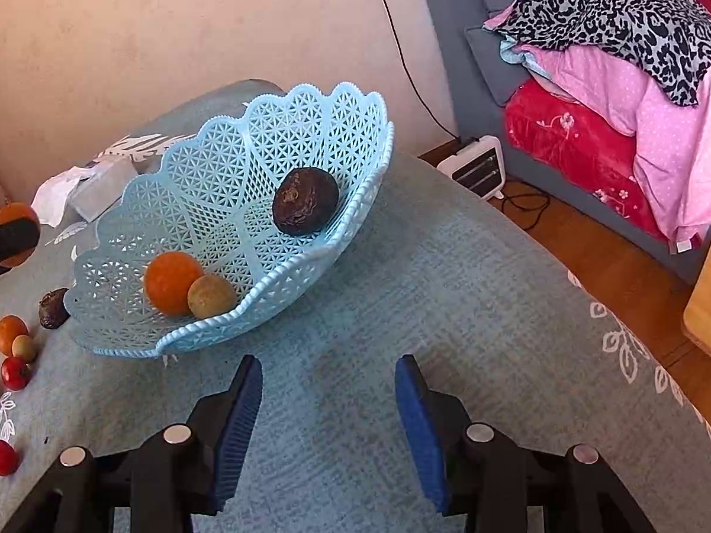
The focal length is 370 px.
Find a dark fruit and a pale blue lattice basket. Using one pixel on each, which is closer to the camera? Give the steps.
Dark fruit: at (307, 194), depth ≈ 19.3 cm
Pale blue lattice basket: at (205, 205), depth ≈ 26.7 cm
Comparison: 19.3 < 26.7
Closer: dark fruit
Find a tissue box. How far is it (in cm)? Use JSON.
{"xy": [93, 194], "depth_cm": 37.4}
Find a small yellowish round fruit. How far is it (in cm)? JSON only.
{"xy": [212, 296], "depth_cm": 17.5}
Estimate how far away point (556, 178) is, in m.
1.066
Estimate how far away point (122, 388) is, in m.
0.180
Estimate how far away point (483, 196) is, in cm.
123.9
